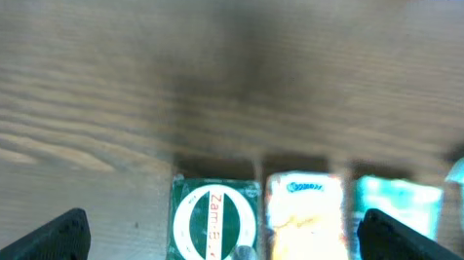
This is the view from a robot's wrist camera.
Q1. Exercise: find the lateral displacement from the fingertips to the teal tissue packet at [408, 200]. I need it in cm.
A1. Right: 13.1 centimeters.

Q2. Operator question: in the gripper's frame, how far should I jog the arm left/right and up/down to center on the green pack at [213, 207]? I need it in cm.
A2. Left: 0.5 centimeters, then down: 7.9 centimeters.

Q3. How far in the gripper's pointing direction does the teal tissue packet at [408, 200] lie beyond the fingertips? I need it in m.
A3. 0.101 meters.

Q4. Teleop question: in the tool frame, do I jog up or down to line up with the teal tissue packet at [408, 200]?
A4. Down.

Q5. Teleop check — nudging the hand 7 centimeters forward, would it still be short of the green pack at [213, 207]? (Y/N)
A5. Y.

